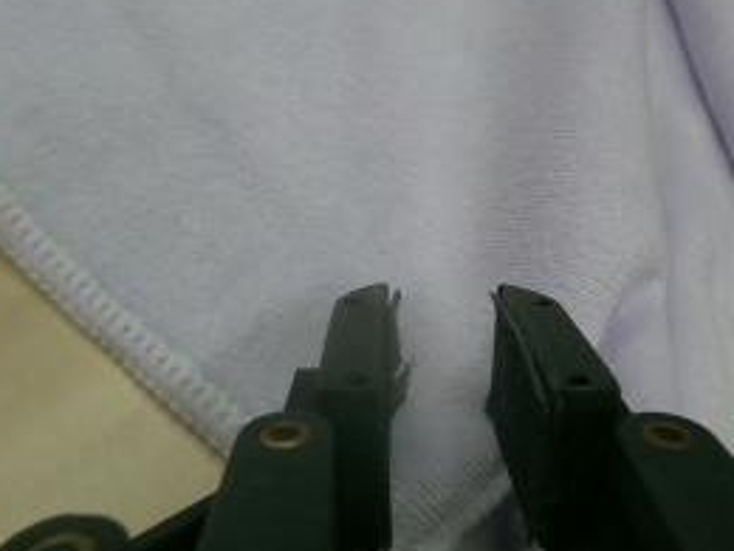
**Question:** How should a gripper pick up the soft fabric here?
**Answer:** Pinch a raised fold gently and lift slowly so the fabric doesn't slip or snag.

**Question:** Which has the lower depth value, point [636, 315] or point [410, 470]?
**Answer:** point [410, 470]

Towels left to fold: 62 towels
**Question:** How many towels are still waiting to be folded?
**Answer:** 62 towels

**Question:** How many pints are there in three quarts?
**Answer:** Six pints

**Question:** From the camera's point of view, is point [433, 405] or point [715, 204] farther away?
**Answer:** point [715, 204]

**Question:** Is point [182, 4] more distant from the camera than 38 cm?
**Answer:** no

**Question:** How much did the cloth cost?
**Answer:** The photo can't tell us that.

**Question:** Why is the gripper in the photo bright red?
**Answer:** It isn't red; the gripper is black or very dark.

